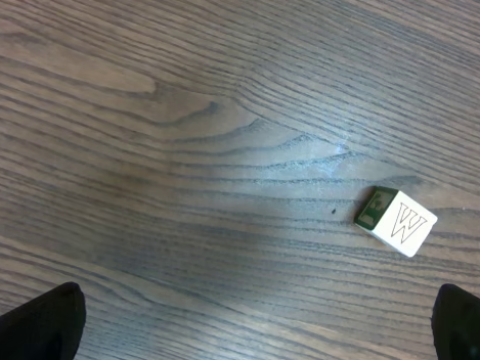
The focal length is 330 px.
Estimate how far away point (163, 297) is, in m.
0.21
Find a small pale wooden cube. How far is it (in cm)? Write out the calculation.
Position in the image: (397, 220)
Opposite edges: (382, 240), (411, 198)
Apparent size = sqrt((411 - 382)**2 + (240 - 198)**2) = 51 px
Physical size ~ 3.0 cm
Depth = focal length * physical size / apparent size = 330 * 3.0 / 51 = 19.4 cm
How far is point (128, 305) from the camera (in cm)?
21.3
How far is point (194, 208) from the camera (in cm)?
21.4
